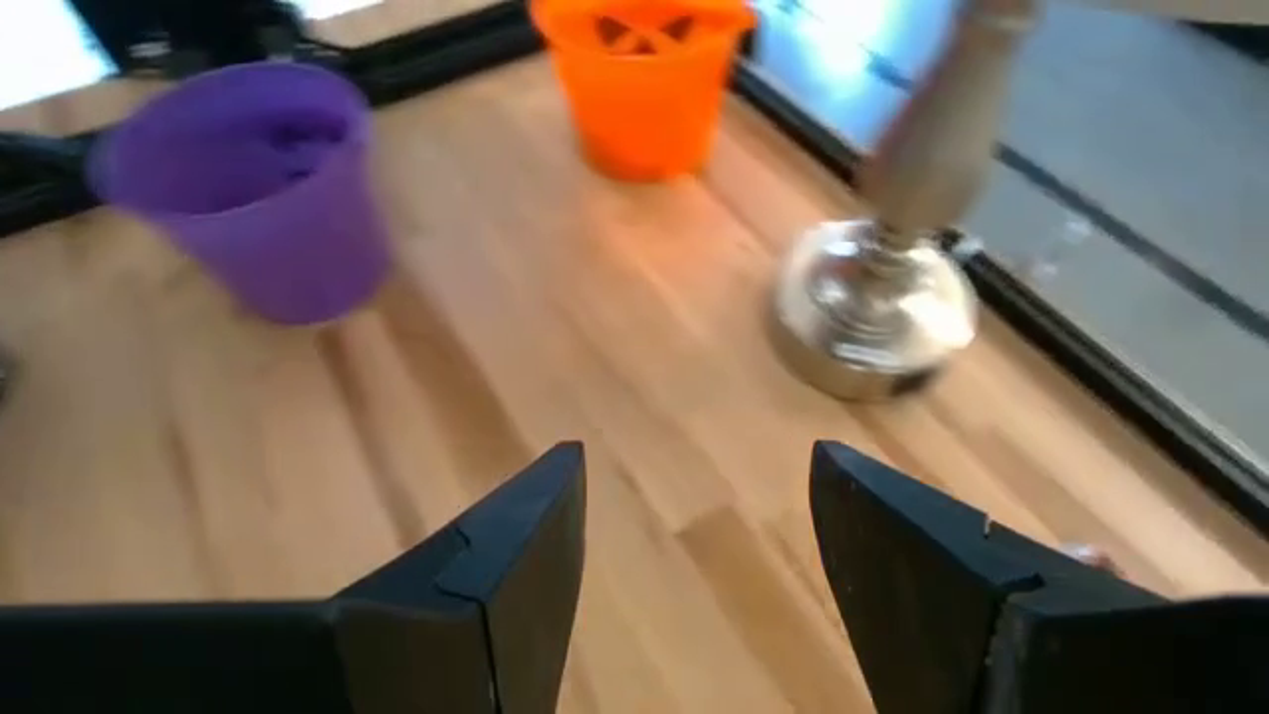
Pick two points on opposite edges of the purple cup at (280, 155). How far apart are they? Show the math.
Actual span: about 14.6 cm
Edge pixels: (202, 265), (338, 76)
Apparent span = sqrt((338 - 202)^2 + (265 - 76)^2) = 233 px
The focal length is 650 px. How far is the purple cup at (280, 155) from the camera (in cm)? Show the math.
Depth = focal length * actual span / apparent span = 650 * 14.6 / 233 = 40.7 cm
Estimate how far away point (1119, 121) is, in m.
1.987
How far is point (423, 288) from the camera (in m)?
0.464
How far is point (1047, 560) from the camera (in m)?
0.066
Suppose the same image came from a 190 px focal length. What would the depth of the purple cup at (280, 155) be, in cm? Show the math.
Depth = focal length * actual span / apparent span = 190 * 14.6 / 233 = 11.9 cm
